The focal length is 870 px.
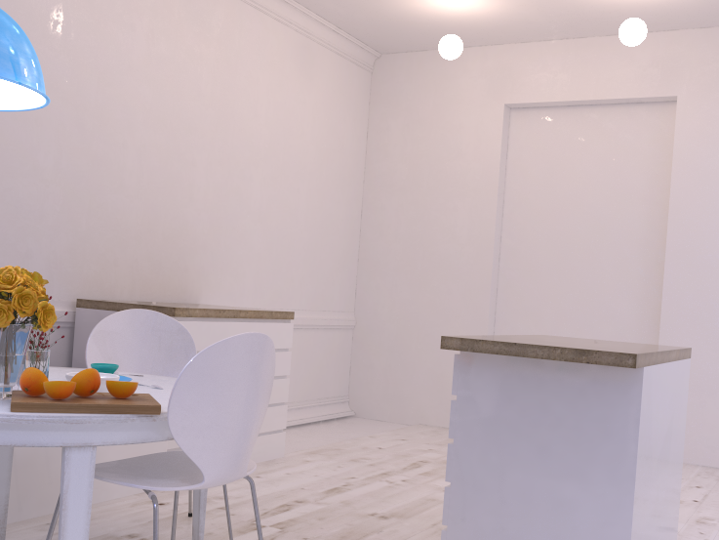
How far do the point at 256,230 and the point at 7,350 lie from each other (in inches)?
145

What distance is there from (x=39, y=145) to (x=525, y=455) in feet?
9.09

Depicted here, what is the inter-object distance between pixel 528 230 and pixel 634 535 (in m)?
3.94

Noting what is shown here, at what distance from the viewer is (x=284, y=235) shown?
20.1 feet

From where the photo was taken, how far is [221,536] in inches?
129

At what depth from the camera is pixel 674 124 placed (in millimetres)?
6084

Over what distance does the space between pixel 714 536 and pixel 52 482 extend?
9.42ft

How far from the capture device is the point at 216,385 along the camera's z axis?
2185 mm

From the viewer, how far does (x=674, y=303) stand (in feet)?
19.3

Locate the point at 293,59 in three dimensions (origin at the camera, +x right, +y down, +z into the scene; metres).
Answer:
(-0.46, -1.47, 6.11)

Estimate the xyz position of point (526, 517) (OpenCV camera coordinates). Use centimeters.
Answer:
(57, 84, 292)

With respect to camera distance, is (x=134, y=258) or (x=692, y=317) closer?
(x=134, y=258)

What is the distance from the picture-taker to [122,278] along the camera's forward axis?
4.75 m

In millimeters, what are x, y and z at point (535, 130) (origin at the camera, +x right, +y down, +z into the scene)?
(1321, -1048, 6564)

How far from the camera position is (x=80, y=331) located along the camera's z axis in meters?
4.38

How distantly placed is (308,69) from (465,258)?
1.82 metres

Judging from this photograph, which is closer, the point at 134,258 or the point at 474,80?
the point at 134,258

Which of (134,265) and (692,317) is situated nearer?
(134,265)

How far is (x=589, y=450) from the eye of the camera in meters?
2.83

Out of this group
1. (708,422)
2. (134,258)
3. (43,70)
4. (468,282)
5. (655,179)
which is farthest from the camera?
(468,282)

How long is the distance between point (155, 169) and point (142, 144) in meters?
0.17

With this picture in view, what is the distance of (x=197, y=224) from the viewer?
5.28 m

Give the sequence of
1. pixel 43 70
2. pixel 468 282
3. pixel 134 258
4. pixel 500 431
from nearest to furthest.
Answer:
1. pixel 500 431
2. pixel 43 70
3. pixel 134 258
4. pixel 468 282
